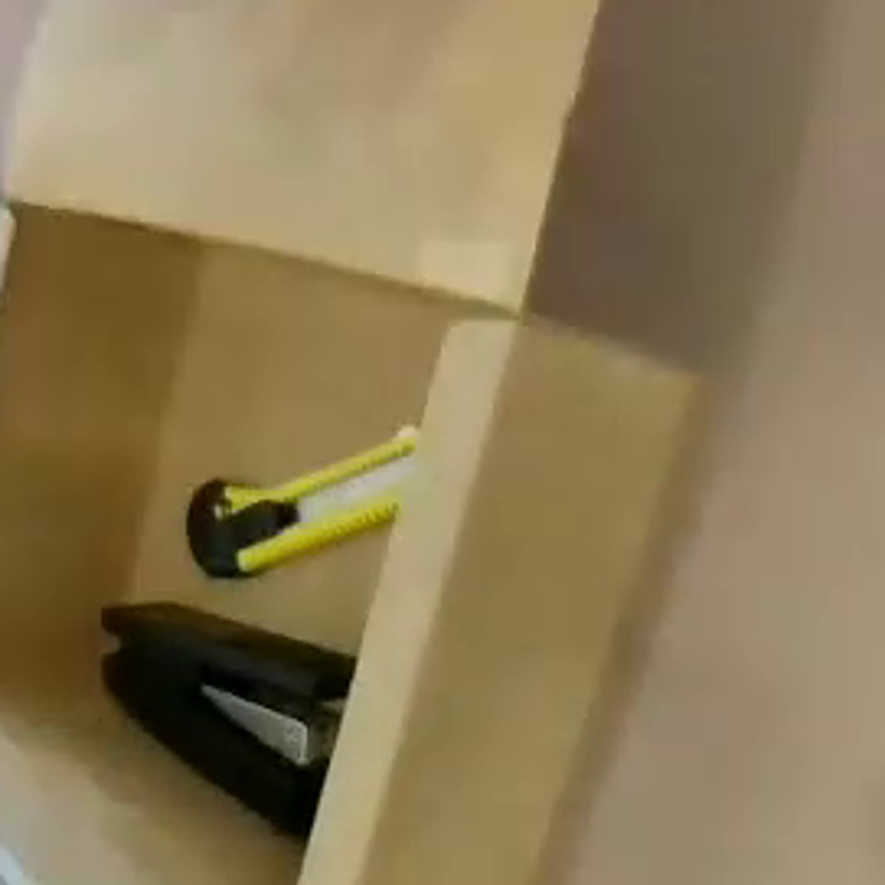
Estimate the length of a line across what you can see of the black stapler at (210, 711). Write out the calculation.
Real span ≈ 5.6 cm
Edge pixels: (193, 769), (237, 622)
Span in pixels = sqrt((237 - 193)^2 + (769 - 622)^2) = 153 px
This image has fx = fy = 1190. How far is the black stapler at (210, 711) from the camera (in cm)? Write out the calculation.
Distance from the camera = focal length * real span / span in pixels = 1190 * 5.6 / 153 = 43.6 cm
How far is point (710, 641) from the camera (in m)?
0.31
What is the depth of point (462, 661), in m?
0.28
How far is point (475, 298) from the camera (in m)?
0.26
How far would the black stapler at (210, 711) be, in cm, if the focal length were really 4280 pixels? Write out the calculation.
Distance from the camera = focal length * real span / span in pixels = 4280 * 5.6 / 153 = 156.7 cm
